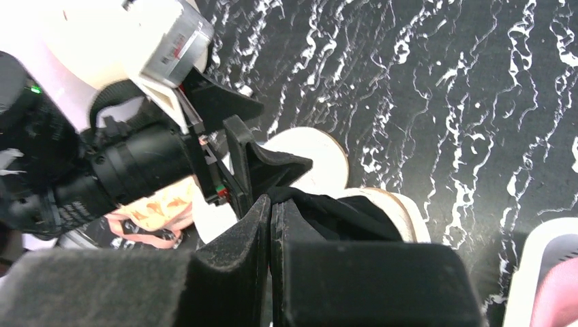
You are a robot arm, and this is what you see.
* **the surface at (399, 135) farther than the surface at (7, 114) by (cm):** 32.2
* **closer: the surface at (34, 90) or the surface at (69, 219):** surface at (34, 90)
* **the surface at (212, 152) camera depth (cm):** 22.9
